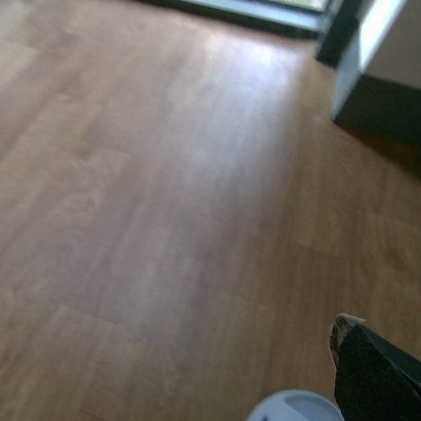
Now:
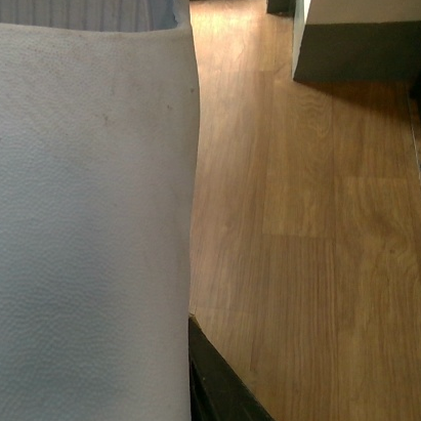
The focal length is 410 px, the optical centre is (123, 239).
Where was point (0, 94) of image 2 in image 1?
out of view
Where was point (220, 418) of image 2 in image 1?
on the gripper
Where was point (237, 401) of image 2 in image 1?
on the gripper
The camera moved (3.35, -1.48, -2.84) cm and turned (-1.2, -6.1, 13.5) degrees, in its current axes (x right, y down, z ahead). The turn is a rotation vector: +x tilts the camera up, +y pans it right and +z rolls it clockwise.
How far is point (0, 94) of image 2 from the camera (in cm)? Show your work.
Match in image 1: out of view, so can't triangulate
Estimated depth ≈ 6.5 cm
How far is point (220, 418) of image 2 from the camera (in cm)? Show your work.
Match in image 1: it moves with the camera, so can't triangulate
Estimated depth ≈ 6.4 cm
